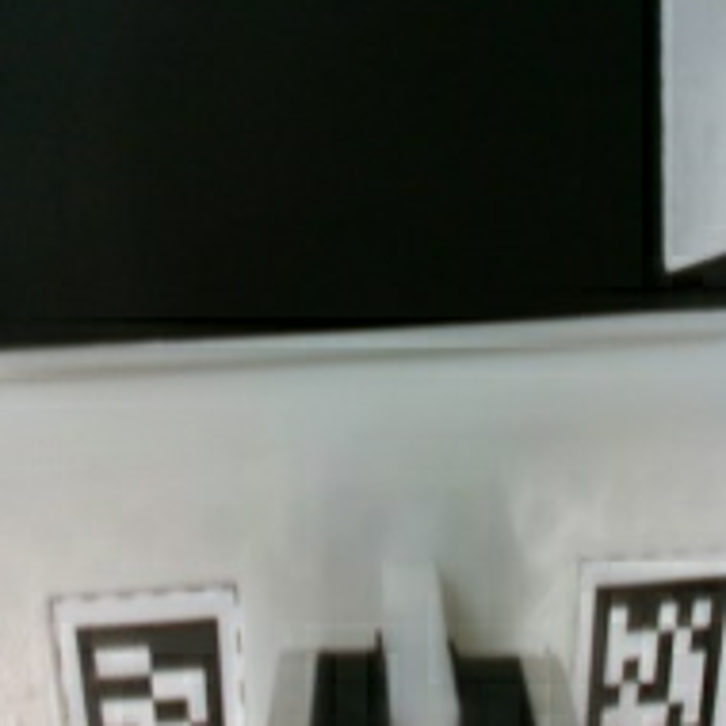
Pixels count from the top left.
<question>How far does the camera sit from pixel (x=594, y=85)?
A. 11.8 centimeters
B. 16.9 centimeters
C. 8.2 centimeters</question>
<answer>A. 11.8 centimeters</answer>
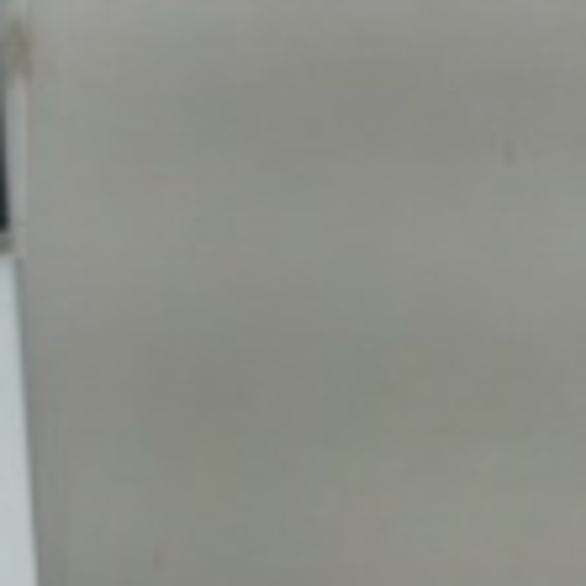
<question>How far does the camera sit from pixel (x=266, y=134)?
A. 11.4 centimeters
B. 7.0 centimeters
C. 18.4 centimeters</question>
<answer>B. 7.0 centimeters</answer>
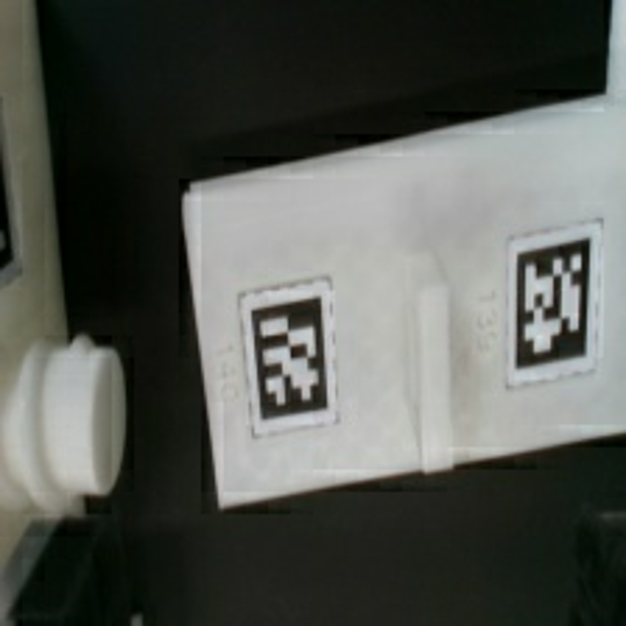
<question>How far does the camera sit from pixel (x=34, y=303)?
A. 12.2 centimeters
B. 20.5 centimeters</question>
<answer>A. 12.2 centimeters</answer>
